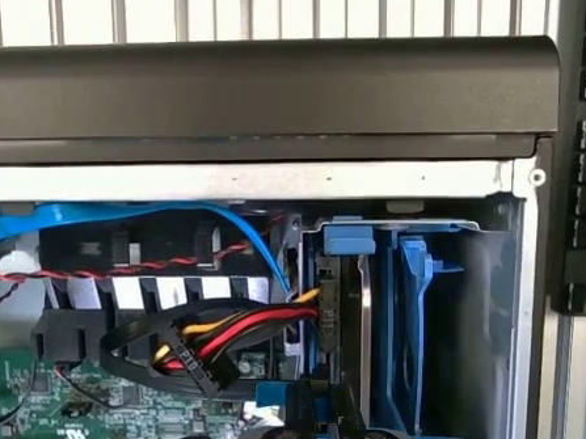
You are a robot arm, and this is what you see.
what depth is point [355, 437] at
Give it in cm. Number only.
11.1
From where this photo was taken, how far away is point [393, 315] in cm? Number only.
21.2
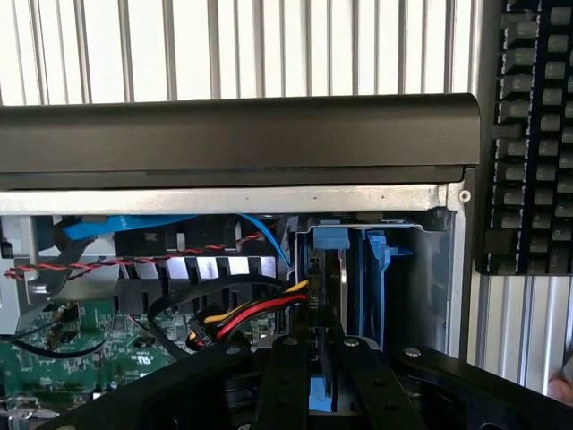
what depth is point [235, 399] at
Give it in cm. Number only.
9.8
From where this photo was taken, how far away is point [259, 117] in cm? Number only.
14.5
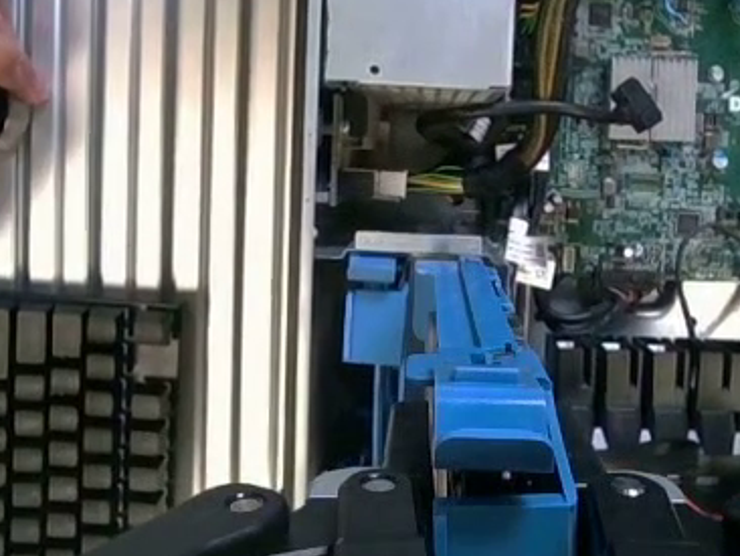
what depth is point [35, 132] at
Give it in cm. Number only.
44.4
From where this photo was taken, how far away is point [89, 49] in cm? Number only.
43.5
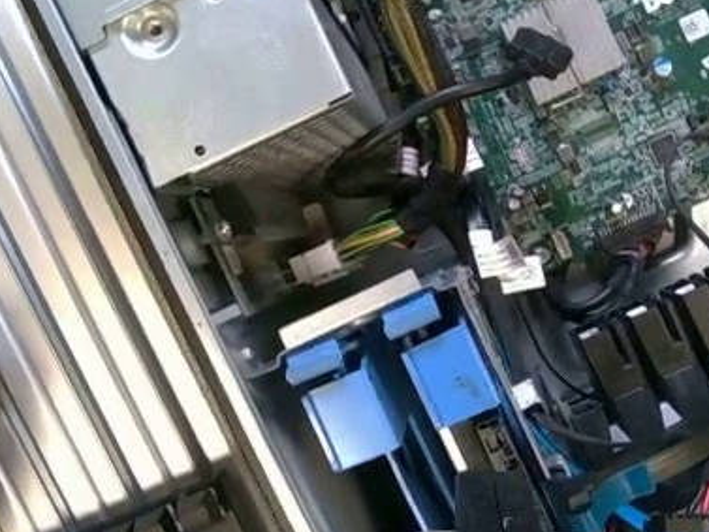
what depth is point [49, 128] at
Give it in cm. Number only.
40.2
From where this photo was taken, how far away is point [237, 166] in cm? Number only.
23.3
